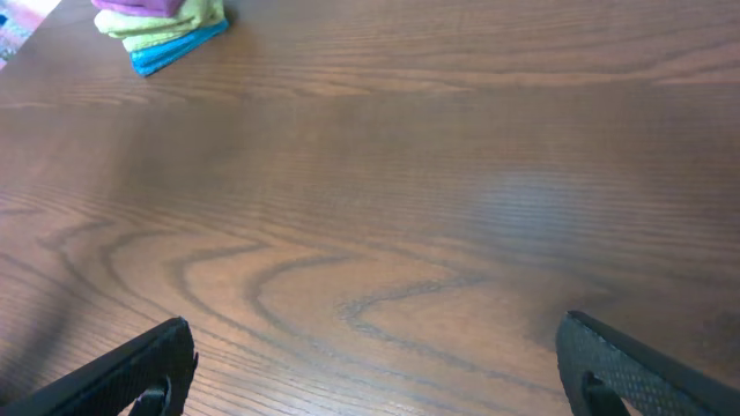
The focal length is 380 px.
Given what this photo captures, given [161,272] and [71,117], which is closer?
[161,272]

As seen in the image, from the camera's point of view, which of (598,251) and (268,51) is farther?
(268,51)

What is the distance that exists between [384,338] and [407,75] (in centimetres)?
26.2

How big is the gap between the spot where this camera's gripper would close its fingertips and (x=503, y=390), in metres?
0.187

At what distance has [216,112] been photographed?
1.527ft

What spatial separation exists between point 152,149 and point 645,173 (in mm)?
519

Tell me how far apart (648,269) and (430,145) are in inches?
7.37

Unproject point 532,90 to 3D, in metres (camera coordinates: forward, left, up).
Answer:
(0.334, -0.148, 0.103)

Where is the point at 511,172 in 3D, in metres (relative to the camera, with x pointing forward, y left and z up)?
(0.304, -0.118, 0.027)

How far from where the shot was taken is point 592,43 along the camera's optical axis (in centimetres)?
33.6

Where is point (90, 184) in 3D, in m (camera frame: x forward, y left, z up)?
(0.481, 0.357, 0.028)

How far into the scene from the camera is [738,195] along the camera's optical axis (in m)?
0.246

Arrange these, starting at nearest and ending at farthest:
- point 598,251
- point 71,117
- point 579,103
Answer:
point 598,251
point 579,103
point 71,117

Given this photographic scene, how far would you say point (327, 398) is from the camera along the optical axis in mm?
269

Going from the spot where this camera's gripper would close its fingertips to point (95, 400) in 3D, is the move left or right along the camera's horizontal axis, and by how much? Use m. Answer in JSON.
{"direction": "left", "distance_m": 0.049}

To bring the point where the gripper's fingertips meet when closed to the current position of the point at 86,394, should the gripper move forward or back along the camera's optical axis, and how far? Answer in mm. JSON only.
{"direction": "back", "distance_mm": 29}

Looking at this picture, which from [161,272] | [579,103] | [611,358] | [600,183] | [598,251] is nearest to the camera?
[611,358]

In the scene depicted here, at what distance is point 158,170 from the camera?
0.449 metres

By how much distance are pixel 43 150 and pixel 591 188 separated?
0.715 metres

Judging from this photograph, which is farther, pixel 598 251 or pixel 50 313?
pixel 50 313

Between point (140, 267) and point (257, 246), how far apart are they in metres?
0.139

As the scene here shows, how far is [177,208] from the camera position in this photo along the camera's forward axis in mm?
409

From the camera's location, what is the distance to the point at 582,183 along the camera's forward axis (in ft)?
0.926

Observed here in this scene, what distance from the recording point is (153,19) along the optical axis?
49.7 cm

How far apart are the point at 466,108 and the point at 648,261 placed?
0.619 feet

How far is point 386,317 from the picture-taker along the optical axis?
0.282 meters

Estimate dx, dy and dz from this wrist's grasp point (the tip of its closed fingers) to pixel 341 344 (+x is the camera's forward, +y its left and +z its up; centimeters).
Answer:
(18.9, 1.9, -7.0)
